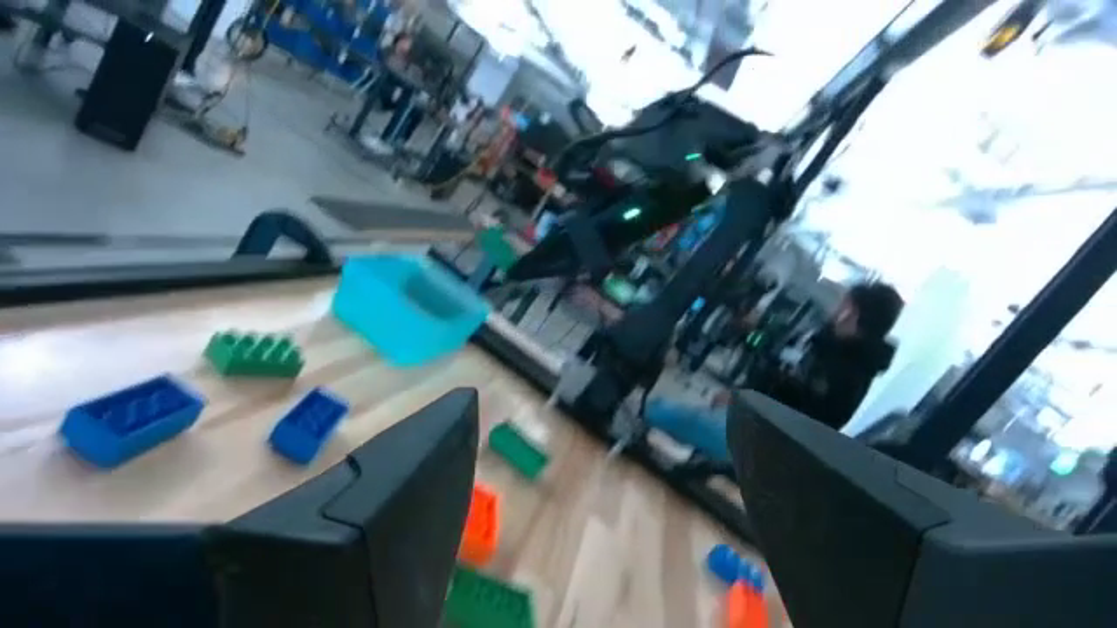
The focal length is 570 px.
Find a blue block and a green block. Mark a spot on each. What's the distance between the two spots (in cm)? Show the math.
Blue block: pixel (137, 417), depth ≈ 31.6 cm
Green block: pixel (241, 354), depth ≈ 42.8 cm
Offset across the image ≈ 2.9 cm
Depth offset = 42.8 − 31.6 = 11.2 cm
Straight-line distance = √(offset across the image² + depth offset²) = √(2.9² + 11.2²) = 11.6 cm
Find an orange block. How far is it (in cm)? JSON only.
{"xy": [482, 520], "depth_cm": 42.2}
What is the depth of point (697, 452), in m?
0.790
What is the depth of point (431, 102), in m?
5.020
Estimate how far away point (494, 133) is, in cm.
487.0
